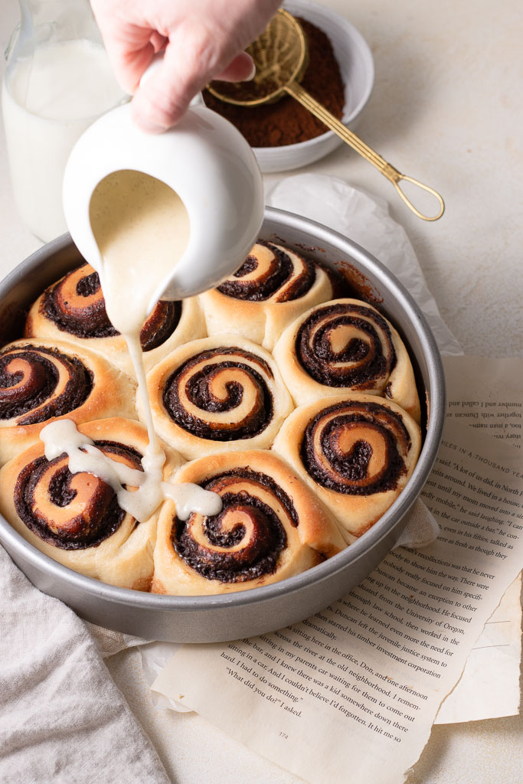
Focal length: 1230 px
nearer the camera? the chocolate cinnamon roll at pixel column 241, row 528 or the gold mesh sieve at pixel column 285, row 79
Pretty sure it's the chocolate cinnamon roll.

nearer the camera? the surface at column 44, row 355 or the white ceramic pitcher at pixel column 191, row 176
Pretty sure it's the white ceramic pitcher at pixel column 191, row 176.

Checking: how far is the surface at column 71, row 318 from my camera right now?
The surface at column 71, row 318 sits about 65.6 centimetres away.

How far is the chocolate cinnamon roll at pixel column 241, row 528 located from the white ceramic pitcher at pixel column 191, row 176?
~17.1 centimetres

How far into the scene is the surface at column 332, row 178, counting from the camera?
About 78.2 centimetres from the camera.

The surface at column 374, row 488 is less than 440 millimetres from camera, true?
No.

